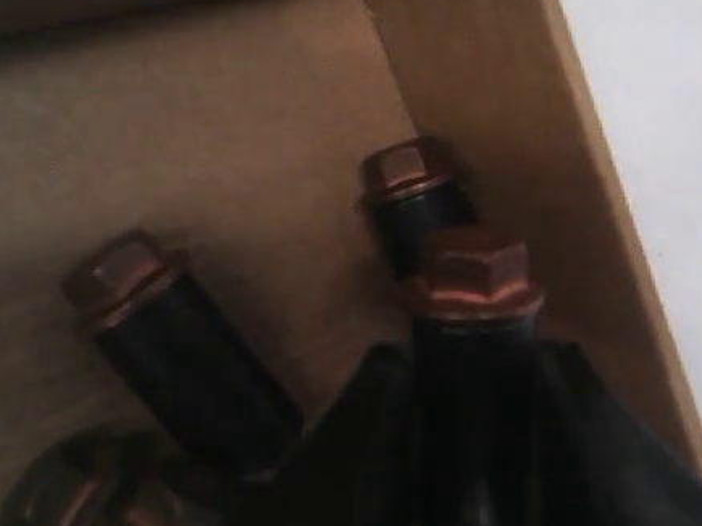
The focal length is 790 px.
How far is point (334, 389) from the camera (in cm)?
15.7
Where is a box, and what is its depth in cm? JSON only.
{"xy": [181, 58], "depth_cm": 14.7}
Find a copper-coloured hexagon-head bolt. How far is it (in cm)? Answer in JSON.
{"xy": [472, 278], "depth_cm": 10.4}
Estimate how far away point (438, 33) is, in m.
0.153
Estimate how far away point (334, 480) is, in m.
0.080
